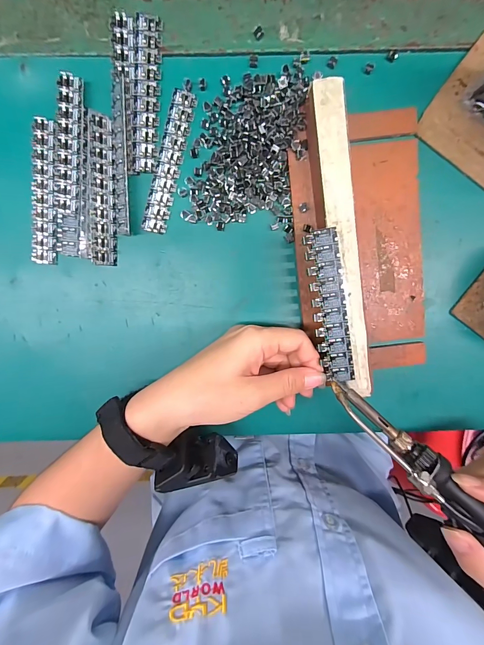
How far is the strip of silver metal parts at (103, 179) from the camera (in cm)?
25.0
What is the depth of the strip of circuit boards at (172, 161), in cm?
25.2
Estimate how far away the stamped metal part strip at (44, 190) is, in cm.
25.2
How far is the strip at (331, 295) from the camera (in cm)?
22.9
